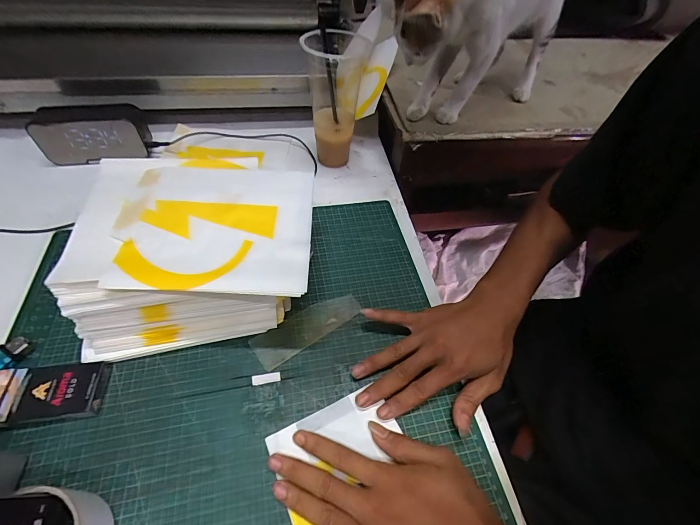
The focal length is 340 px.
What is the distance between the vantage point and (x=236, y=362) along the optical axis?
1.134 feet

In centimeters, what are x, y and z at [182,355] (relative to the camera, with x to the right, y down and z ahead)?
(-17.3, 9.6, 34.7)

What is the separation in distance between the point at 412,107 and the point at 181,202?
336 mm

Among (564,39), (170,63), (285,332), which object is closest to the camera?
(285,332)

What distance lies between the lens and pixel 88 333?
12.60 inches

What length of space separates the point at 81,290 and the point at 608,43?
103.6 cm

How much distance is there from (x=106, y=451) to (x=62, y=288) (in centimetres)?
14.7

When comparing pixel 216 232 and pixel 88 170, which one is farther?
pixel 88 170

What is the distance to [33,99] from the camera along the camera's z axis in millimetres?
535

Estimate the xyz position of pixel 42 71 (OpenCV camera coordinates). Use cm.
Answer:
(-53.1, -32.9, 57.8)

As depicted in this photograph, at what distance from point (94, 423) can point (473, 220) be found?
1.03m

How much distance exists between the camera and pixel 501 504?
11.14 inches

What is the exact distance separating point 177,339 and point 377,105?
0.44 m

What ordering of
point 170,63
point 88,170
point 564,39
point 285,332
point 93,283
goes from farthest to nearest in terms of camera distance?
point 564,39
point 170,63
point 88,170
point 285,332
point 93,283

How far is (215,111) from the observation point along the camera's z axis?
1.926ft

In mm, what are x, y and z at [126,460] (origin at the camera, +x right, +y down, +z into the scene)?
(-191, 170, 287)

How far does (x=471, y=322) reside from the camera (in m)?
0.34

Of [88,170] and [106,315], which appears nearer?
[106,315]

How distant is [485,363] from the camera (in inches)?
12.65

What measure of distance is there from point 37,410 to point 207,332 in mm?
148

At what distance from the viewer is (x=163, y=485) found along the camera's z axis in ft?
0.91

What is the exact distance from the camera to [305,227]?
1.144 ft

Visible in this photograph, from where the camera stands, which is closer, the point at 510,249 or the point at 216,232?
the point at 216,232
